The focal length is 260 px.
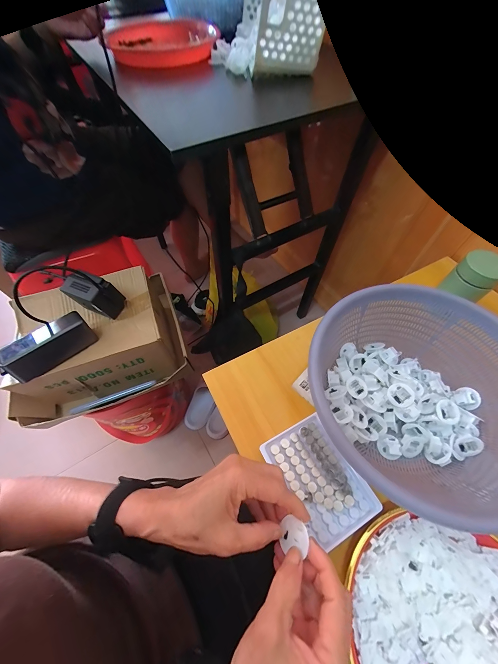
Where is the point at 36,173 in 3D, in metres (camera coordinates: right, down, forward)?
(-0.384, -0.287, 0.461)

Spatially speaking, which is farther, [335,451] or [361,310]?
[361,310]

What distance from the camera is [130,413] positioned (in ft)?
1.98

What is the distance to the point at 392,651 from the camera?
0.857ft

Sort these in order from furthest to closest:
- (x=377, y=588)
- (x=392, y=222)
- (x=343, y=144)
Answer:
(x=392, y=222) > (x=343, y=144) > (x=377, y=588)

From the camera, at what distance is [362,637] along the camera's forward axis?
0.27 m

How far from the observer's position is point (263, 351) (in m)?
0.43

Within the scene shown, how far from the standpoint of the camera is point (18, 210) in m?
0.49

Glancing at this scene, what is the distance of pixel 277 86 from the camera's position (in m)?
0.49

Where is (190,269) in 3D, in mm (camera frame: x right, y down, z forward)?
(-263, -278, 1138)

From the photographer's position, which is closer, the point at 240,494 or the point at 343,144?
the point at 240,494

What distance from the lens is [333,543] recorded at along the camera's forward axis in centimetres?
28.6

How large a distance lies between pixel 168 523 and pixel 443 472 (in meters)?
0.35

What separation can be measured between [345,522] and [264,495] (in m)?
0.15

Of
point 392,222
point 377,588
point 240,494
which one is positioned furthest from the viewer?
point 392,222

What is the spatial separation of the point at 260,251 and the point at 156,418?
0.52 metres

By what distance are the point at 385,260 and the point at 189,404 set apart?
0.76 m

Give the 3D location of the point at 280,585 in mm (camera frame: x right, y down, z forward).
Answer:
(24, 196, 198)

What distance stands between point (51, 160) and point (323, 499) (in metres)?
0.72

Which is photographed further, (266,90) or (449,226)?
(449,226)

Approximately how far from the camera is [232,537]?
20.9cm

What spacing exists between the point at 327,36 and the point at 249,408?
2.064ft

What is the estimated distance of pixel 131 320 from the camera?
48.2cm
